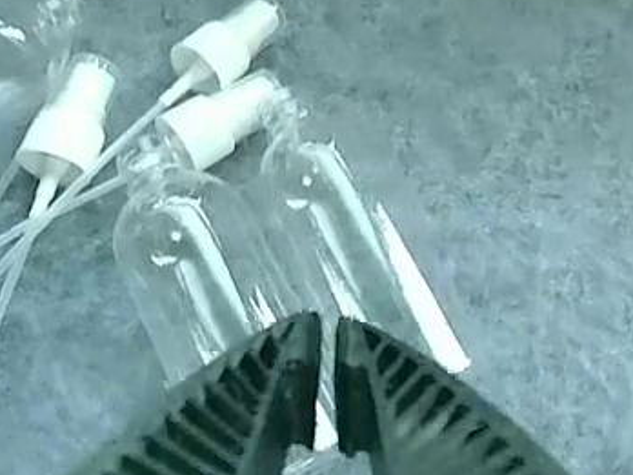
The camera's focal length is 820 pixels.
Q: Nearer to camera: pixel (153, 363), or pixel (581, 4)? Tell me briefly.
A: Closer: pixel (153, 363)
Q: Camera distance of pixel (382, 40)? Roughly is fine. Tell me briefly.
A: Roughly 0.31 metres.
Q: Pixel (399, 144) is less than 0.6 metres from camera, true?
A: Yes.
Q: In the actual world, pixel (581, 4) is how far from pixel (382, 40)? Roughly is fine. Tell me briefly.
A: Looks like 0.09 metres.
Q: Checking: how far is pixel (286, 372) from my camera right now? Roughly is fine. Answer in a sentence.
A: I'd estimate 0.12 metres.
Q: Taking 0.1 metres as the threshold, is pixel (179, 99) beyond it from the camera?
A: Yes.
Q: depth of pixel (148, 359)
Roughly is fine. Tell me briefly.
A: 0.25 metres or so.
